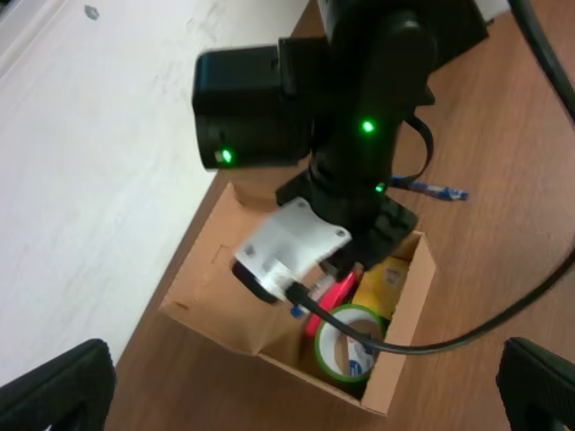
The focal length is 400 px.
The picture puts the spot at column 376, row 131 at a depth of 22.5 cm.
The picture puts the spot at column 98, row 23 at a depth of 57.0 cm.
The picture puts the spot at column 567, row 227 at a depth of 45.2 cm.
The picture puts the spot at column 254, row 298 at a depth of 48.9 cm.
The picture puts the spot at column 215, row 197 at a depth of 76.1 cm.
The picture puts the spot at column 486, row 141 at a depth of 55.7 cm.
The estimated depth of the spot at column 89, row 76 from the camera is 57.2 cm.
Measured point to point, the spot at column 567, row 227 and the spot at column 98, row 23 are 67.4 cm apart.
